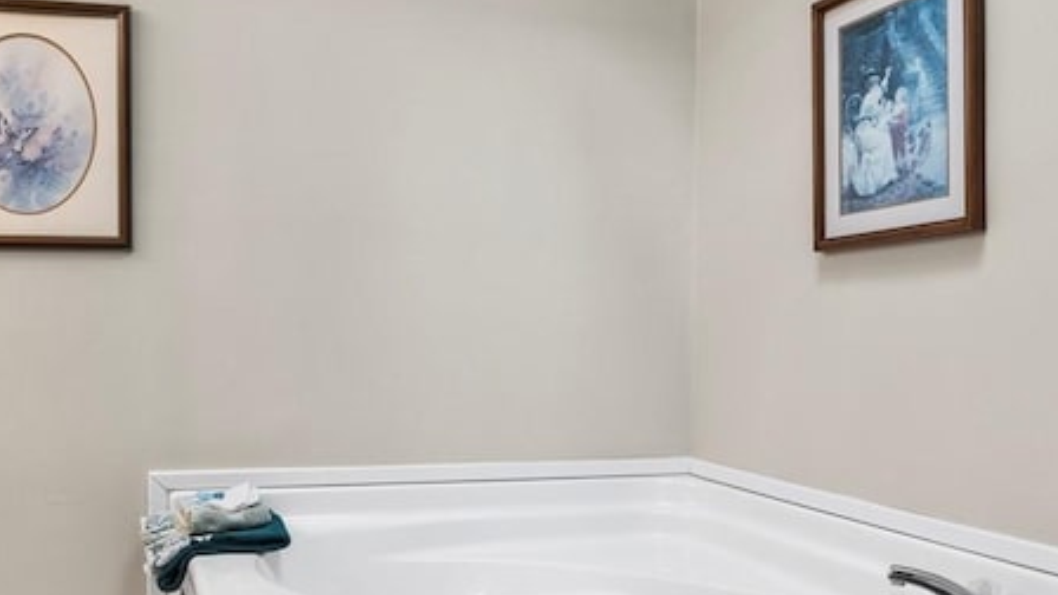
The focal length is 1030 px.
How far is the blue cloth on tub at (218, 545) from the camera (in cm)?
204.9
